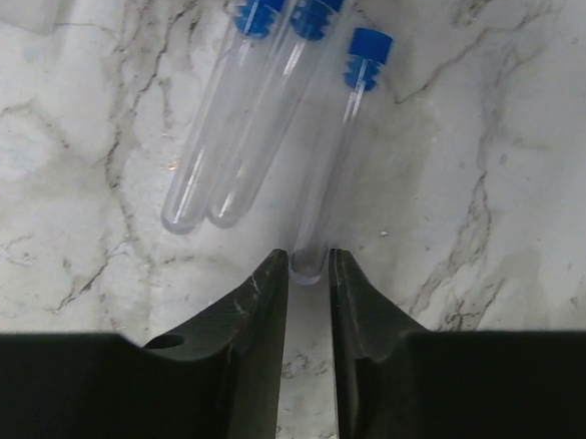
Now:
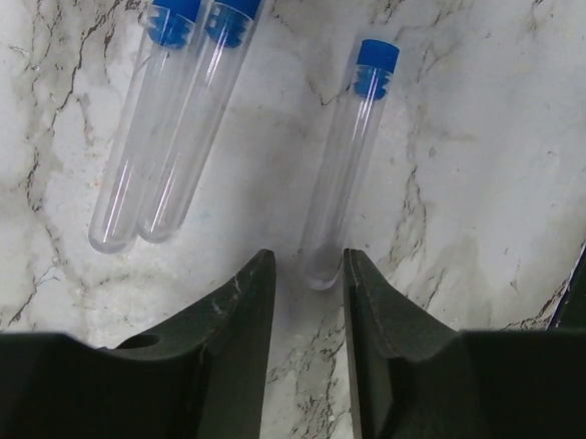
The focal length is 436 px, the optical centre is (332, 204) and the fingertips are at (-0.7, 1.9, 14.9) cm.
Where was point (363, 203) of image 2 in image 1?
[428, 206]
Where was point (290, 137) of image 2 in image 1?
[362, 134]
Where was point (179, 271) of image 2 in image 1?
[242, 257]
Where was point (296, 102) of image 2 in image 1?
[370, 99]
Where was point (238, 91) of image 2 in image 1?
[315, 84]
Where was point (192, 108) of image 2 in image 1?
[269, 98]
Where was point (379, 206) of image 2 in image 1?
[444, 210]
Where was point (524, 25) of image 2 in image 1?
out of view
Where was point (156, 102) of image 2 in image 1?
[235, 90]
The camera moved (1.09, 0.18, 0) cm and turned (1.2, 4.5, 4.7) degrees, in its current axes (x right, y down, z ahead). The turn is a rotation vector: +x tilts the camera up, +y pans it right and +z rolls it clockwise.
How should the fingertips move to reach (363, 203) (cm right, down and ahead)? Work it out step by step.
Same point in image 1: (428, 206)
Lens distortion: small
Without the rotation = (428, 206) rotated by (-1.2, -4.5, -4.7) degrees = (393, 209)
Shift in x = 393 − 363 = 30 px
Pixels from centre = 393 − 332 = 61 px
Depth = (focal length × move right − pixels from centre × move ahead) ÷ shift = (436 × 1.09 − 61 × 0) ÷ 30 = (475.24 − 0) ÷ 30 = 475.24 ÷ 30 = 15.8 cm
Right of the camera = (x − centre x) × depth ÷ focal length = (363 − 332) × 15.8 ÷ 436 = 1.1 cm
Down from the camera = (y − centre y) × depth ÷ focal length = (203 − 204) × 15.8 ÷ 436 = 0.0 cm
Offset = (right, down, depth) − fingertips = (1.1, 0.0, 15.8) − (-0.7, 1.9, 14.9) = (1.8, -1.9, 0.9) cm
Between the fingers? no
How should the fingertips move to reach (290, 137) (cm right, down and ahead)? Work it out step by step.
Same point in image 1: (362, 134)
Lens distortion: small
Without the rotation = (362, 134) rotated by (-1.2, -4.5, -4.7) degrees = (322, 143)
Shift in x = 322 − 290 = 32 px
Pixels from centre = 322 − 332 = -10 px
Depth = (focal length × move right − pixels from centre × move ahead) ÷ shift = (436 × 1.09 − (-10) × 0) ÷ 32 = (475.24 − 0) ÷ 32 = 475.24 ÷ 32 = 14.9 cm
Right of the camera = (x − centre x) × depth ÷ focal length = (290 − 332) × 14.9 ÷ 436 = -1.4 cm
Down from the camera = (y − centre y) × depth ÷ focal length = (137 − 204) × 14.9 ÷ 436 = -2.3 cm
Offset = (right, down, depth) − fingertips = (-1.4, -2.3, 14.9) − (-0.7, 1.9, 14.9) = (-0.7, -4.2, 0.0) cm
Between the fingers? no
